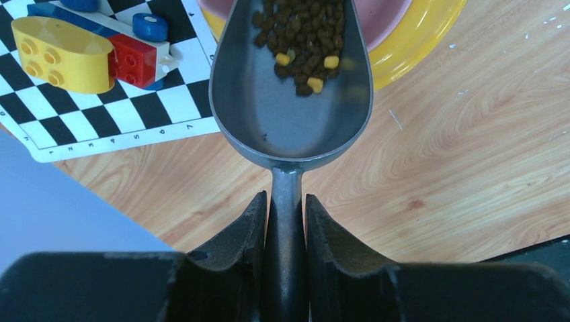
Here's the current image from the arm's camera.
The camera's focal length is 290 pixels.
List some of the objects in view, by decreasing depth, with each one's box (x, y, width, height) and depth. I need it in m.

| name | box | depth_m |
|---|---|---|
| black and white chessboard | [0, 0, 219, 162] | 0.353 |
| toy block vehicle | [11, 0, 168, 94] | 0.198 |
| yellow plate | [202, 0, 265, 90] | 0.188 |
| brown kibble piece | [254, 31, 14, 17] | 0.171 |
| brown kibble piece | [274, 63, 14, 15] | 0.170 |
| brown kibble piece | [261, 17, 14, 15] | 0.170 |
| brown kibble piece | [267, 33, 11, 17] | 0.170 |
| brown kibble piece | [252, 11, 12, 17] | 0.170 |
| yellow corn kernel | [276, 53, 14, 13] | 0.169 |
| brown kibble piece | [294, 74, 15, 11] | 0.169 |
| yellow corn kernel | [324, 56, 15, 13] | 0.168 |
| yellow corn kernel | [307, 77, 16, 17] | 0.168 |
| brown kibble piece | [296, 84, 17, 13] | 0.168 |
| brown kibble piece | [290, 15, 12, 19] | 0.168 |
| brown kibble piece | [333, 34, 11, 16] | 0.167 |

